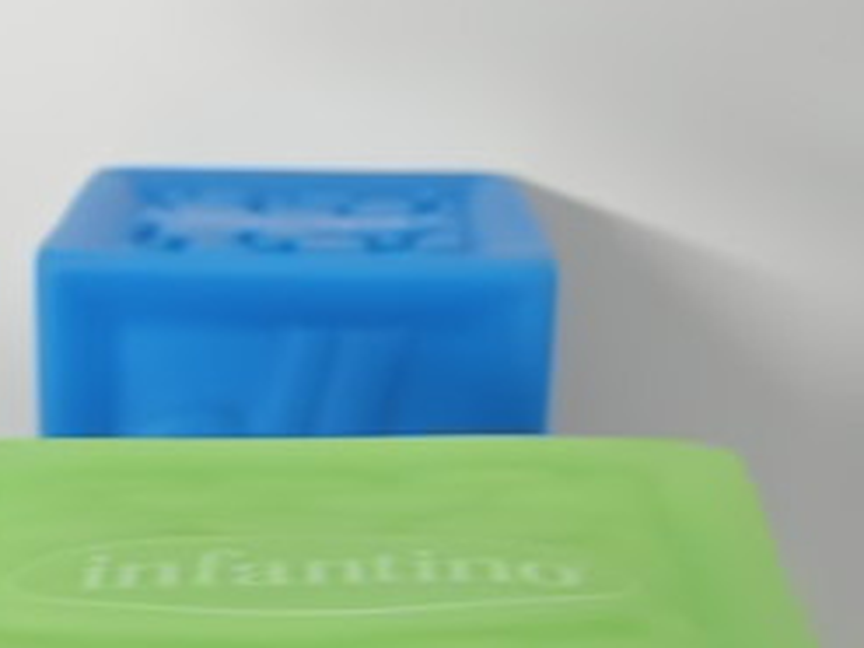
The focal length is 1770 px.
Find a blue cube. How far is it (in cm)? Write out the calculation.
Location: (218, 302)
Endpoints: (40, 302), (554, 302)
Apparent size = 554 - 40 = 514 px
True size: about 5.1 cm
Distance = focal length * true size / apparent size = 1770 * 5.1 / 514 = 17.6 cm
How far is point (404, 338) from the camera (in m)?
0.179
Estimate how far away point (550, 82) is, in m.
0.221
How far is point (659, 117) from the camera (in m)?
0.222
